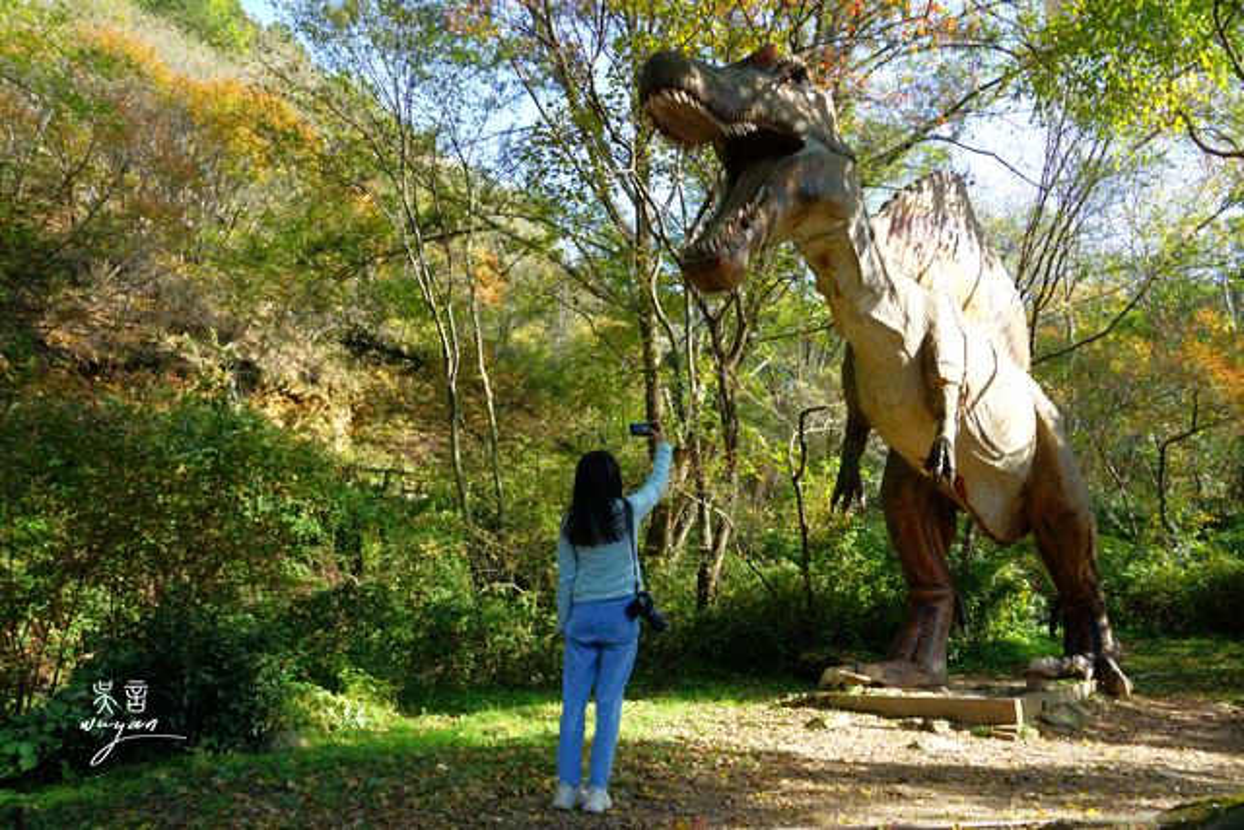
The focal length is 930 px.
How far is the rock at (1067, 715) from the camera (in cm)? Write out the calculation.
Opposite edges: (1041, 715), (1087, 717)
True size ~ 29.7 cm
Apparent size = sqrt((1087 - 1041)**2 + (717 - 715)**2) = 46 px
Depth = focal length * true size / apparent size = 930 * 29.7 / 46 = 600.5 cm
